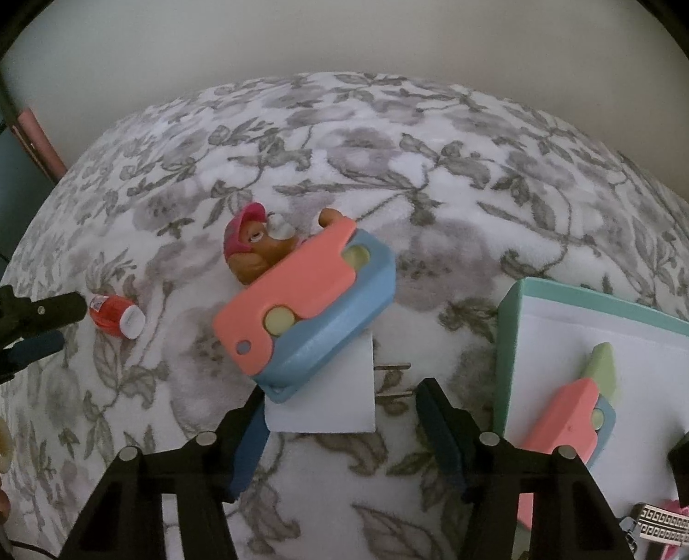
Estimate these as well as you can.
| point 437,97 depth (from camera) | 25.4 cm |
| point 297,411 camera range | 9.2 cm |
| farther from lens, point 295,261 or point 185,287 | point 185,287 |
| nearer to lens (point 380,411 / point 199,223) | point 380,411 |
